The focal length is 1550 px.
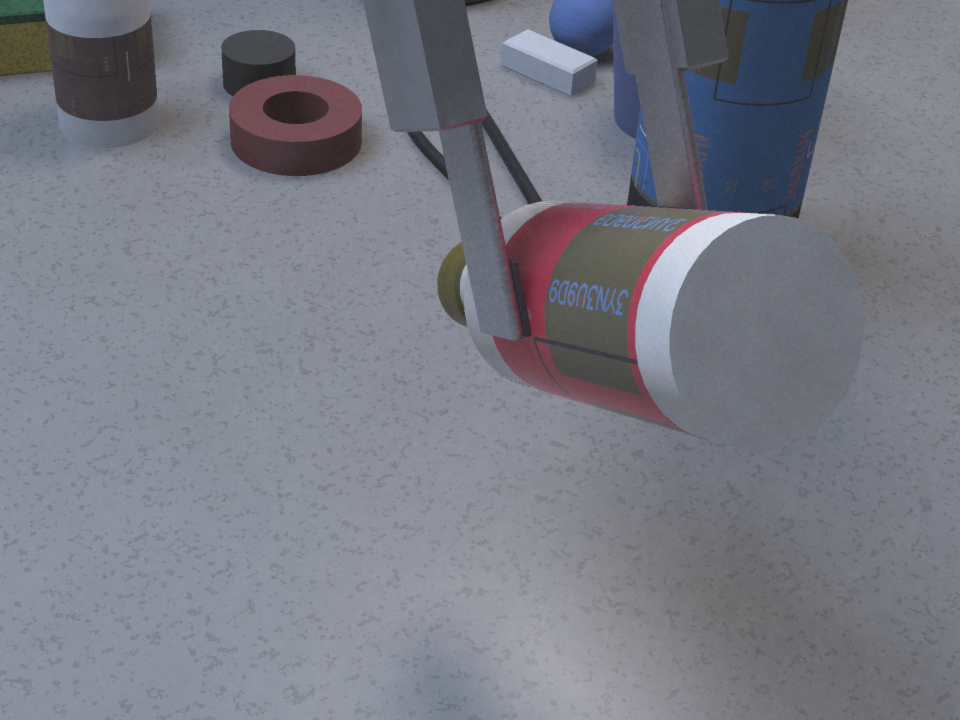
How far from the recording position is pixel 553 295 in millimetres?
406

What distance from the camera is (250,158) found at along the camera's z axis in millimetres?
741

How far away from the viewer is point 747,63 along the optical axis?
60.5cm

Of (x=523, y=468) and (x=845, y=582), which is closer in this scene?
(x=845, y=582)

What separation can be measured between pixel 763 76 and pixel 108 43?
0.30 meters

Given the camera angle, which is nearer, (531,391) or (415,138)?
(531,391)

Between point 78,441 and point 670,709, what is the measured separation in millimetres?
244

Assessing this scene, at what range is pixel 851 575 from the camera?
0.56m

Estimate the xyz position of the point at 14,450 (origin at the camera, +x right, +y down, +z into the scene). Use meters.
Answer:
(-0.174, 0.034, 0.581)

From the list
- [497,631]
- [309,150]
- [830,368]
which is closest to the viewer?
[830,368]

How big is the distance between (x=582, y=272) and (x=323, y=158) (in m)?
0.36

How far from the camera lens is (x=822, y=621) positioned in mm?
538

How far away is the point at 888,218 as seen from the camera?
742 mm

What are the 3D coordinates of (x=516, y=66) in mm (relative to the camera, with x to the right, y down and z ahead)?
(20, -157, 830)

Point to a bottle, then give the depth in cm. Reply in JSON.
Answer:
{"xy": [677, 317], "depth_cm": 35.6}

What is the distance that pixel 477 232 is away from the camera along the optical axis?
417mm

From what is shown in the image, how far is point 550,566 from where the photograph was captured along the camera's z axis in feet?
1.81
